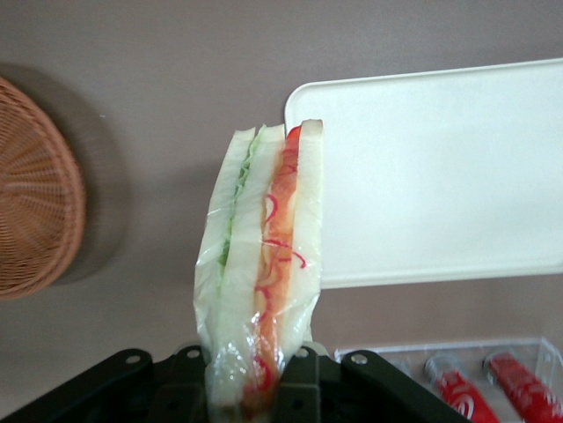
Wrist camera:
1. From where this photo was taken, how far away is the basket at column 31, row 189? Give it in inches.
The basket at column 31, row 189 sits about 17.2 inches away.
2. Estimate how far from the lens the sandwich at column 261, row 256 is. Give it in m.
The camera is 0.127 meters from the sandwich at column 261, row 256.
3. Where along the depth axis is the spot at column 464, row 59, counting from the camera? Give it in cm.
That's 38.7 centimeters.
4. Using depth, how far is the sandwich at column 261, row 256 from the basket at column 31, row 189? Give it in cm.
Just about 44.7 centimeters.
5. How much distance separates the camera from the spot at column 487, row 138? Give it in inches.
It's roughly 16.2 inches from the lens.
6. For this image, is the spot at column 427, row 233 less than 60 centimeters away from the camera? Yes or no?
yes
